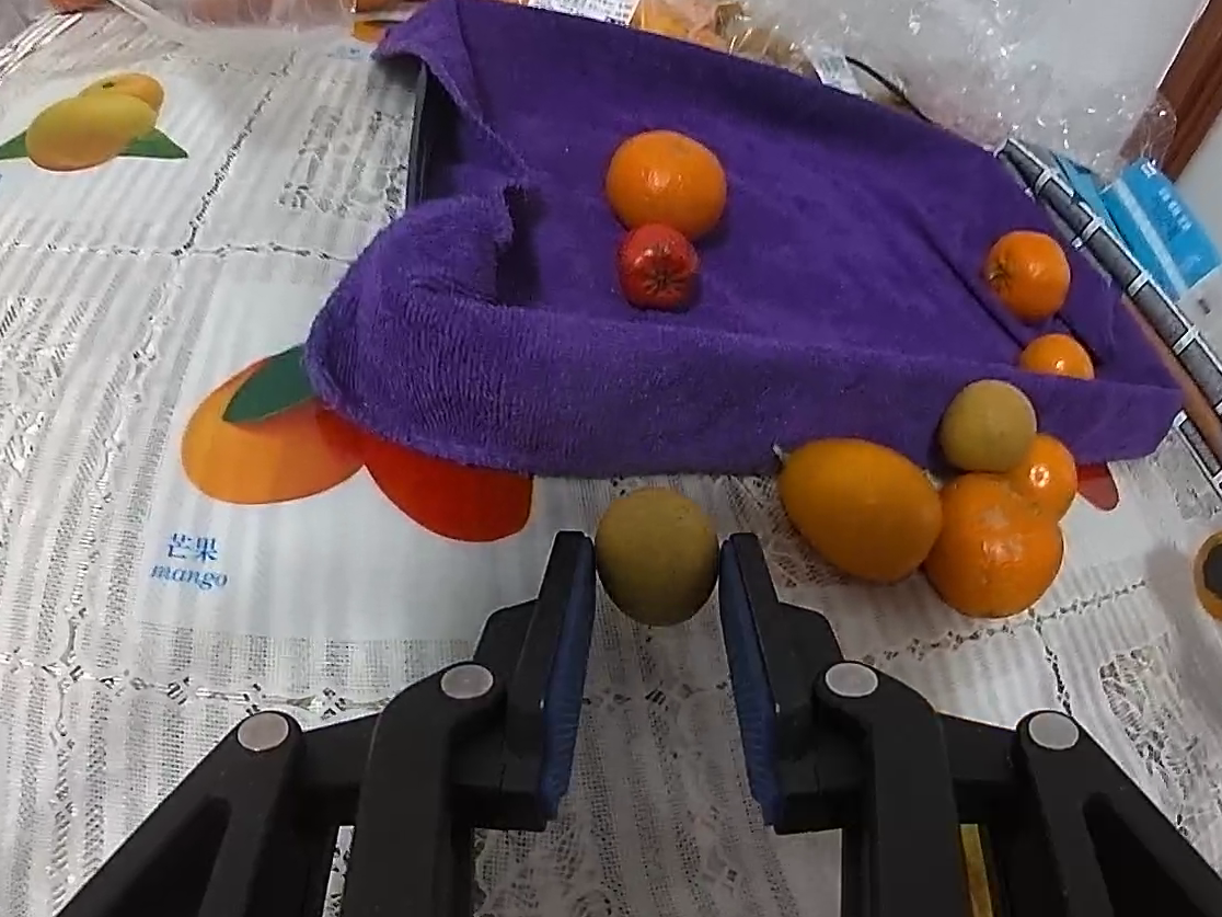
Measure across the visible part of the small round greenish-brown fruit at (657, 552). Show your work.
Actual size ≈ 2.5 cm
Opposite edges: (652, 485), (663, 626)
Size in the image = sqrt((663 - 652)^2 + (626 - 485)^2) = 141 px
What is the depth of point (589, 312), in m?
0.187
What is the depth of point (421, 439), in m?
0.139
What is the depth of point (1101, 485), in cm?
23.6
